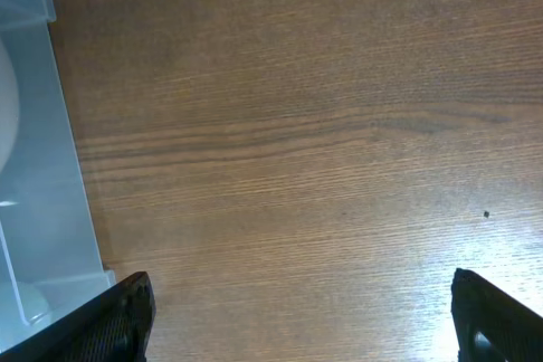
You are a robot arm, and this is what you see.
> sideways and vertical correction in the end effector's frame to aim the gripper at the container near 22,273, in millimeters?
Move 230 millimeters left and 142 millimeters down.
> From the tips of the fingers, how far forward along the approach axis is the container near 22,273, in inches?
Approximately 6.4 inches.
